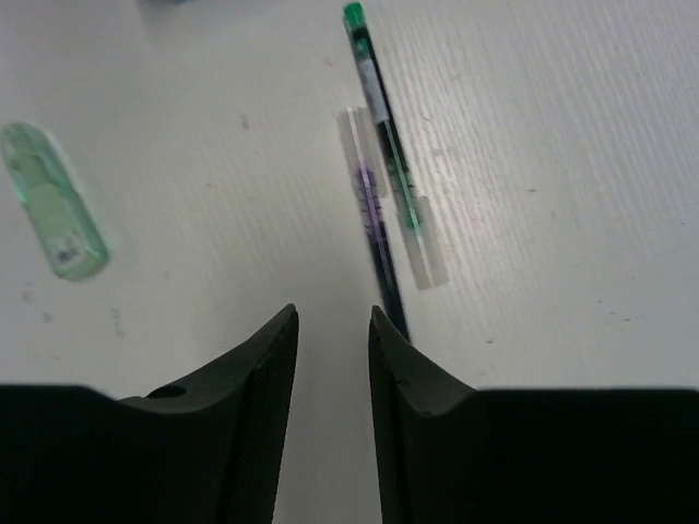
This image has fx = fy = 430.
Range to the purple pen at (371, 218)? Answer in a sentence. In this image, the depth of the purple pen at (371, 218) is roughly 21.1cm.
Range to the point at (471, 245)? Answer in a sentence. In this image, the depth of the point at (471, 245) is roughly 20.8cm.
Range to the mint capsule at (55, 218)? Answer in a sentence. In this image, the depth of the mint capsule at (55, 218) is roughly 21.5cm.
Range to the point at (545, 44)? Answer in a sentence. In this image, the depth of the point at (545, 44) is roughly 20.1cm.
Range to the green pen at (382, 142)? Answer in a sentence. In this image, the depth of the green pen at (382, 142) is roughly 20.7cm.
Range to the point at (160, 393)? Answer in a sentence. In this image, the depth of the point at (160, 393) is roughly 7.6cm.
